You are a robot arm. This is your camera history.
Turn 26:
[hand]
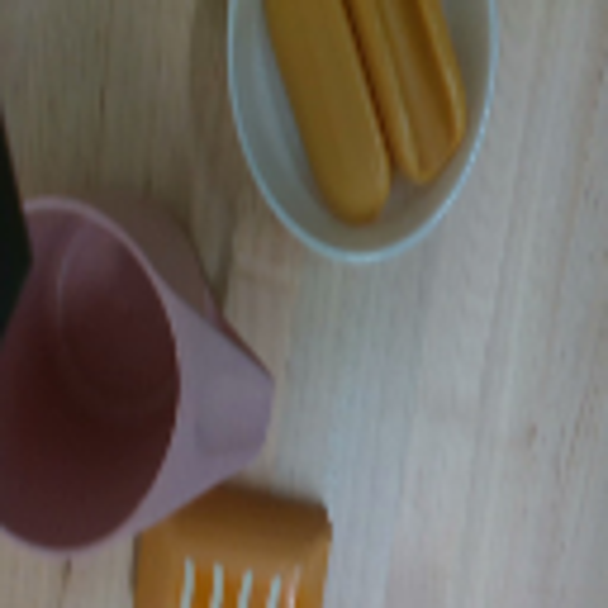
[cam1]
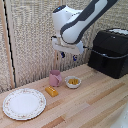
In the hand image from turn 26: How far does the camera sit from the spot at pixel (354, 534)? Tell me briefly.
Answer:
I'd estimate 271 millimeters.
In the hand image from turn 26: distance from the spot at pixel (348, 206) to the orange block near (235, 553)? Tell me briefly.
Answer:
I'd say 124 millimeters.
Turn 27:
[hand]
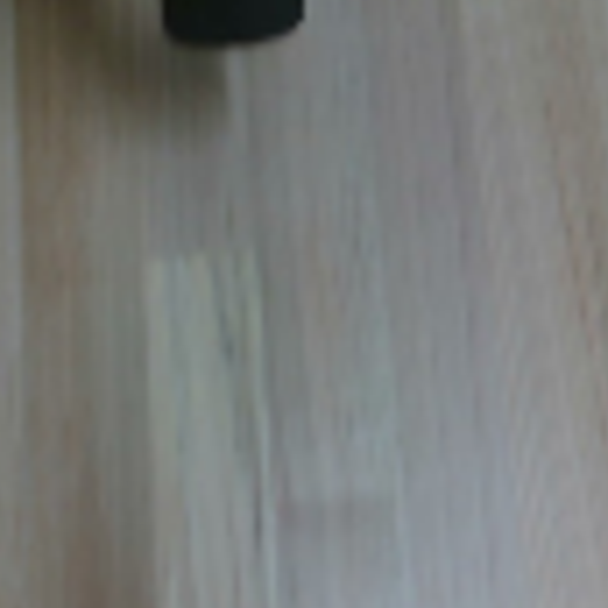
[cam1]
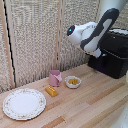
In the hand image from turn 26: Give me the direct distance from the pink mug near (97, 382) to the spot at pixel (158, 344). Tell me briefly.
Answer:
Around 31 millimeters.
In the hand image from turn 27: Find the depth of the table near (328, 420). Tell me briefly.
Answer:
229 millimeters from the camera.
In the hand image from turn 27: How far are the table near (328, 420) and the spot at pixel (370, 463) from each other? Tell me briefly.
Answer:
Roughly 14 millimeters.
